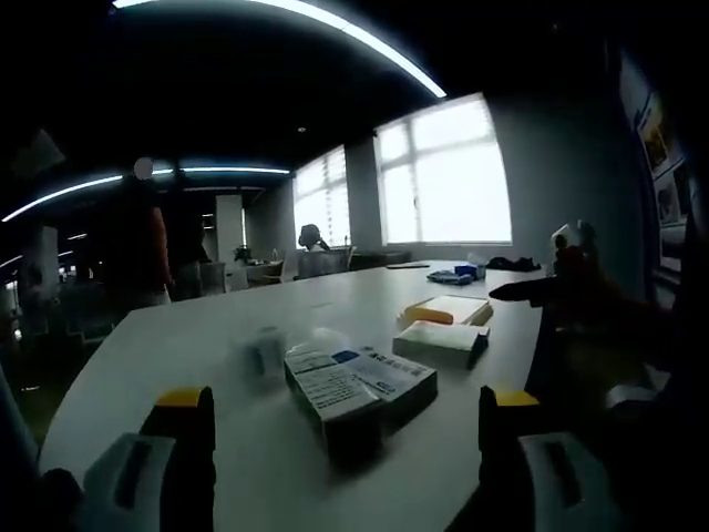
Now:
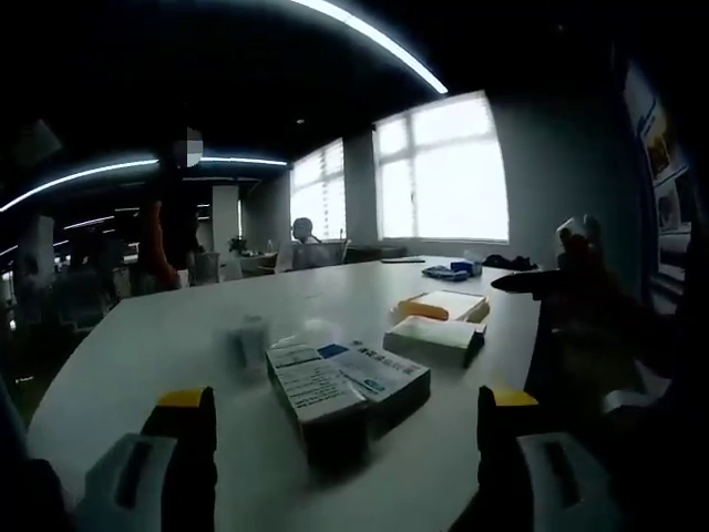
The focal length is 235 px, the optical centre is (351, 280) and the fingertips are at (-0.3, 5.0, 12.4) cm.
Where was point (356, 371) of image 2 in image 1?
[368, 375]
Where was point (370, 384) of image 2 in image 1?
[382, 385]
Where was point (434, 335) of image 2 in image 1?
[440, 339]
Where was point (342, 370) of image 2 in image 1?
[356, 374]
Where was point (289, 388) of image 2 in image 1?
[309, 391]
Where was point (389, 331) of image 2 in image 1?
[397, 337]
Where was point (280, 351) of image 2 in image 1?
[297, 358]
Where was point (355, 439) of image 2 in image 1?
[370, 436]
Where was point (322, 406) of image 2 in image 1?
[341, 406]
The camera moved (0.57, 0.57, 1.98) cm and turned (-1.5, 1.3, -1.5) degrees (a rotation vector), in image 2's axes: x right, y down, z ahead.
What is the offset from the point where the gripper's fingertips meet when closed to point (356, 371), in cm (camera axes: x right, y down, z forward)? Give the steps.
Same point in image 1: (368, 375)
Lens distortion: small
Corrected for the turn = (368, 375) rotated by (1.5, -1.3, 1.5) degrees = (360, 368)
Disparity in x = 360 - 356 = 4 px, too small to triangulate
Depth by eye ≈ 22.7 cm
Right of the camera ≈ 0.5 cm
Down from the camera ≈ 9.4 cm
From the fingertips = (right, down, depth) - fingertips = (0.5, 9.4, 22.7) - (-0.3, 5.0, 12.4) = (0.8, 4.4, 10.3) cm
Would the fingertips close on that exact spot? no
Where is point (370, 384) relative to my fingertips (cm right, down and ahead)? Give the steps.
Same point in image 1: (382, 385)
Lens distortion: small
Corrected for the turn = (382, 385) rotated by (1.5, -1.3, 1.5) degrees = (374, 378)
Disparity in y = 378 - 384 = -6 px, too small to triangulate
Depth by eye ≈ 20.4 cm
Right of the camera ≈ 1.8 cm
Down from the camera ≈ 9.7 cm
From the fingertips = (right, down, depth) - fingertips = (1.8, 9.7, 20.4) - (-0.3, 5.0, 12.4) = (2.1, 4.7, 8.0) cm
Would the fingertips close on that exact spot? no
